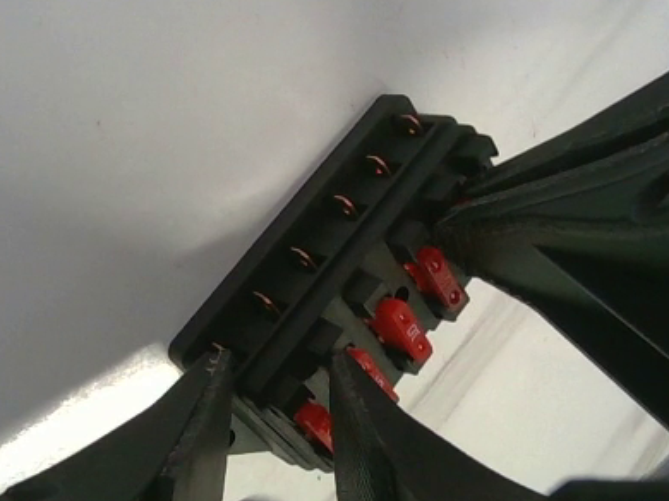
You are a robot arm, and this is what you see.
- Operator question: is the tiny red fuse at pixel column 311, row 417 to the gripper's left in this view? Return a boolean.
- false
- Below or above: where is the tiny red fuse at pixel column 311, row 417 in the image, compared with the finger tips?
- below
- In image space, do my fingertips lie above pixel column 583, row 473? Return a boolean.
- true
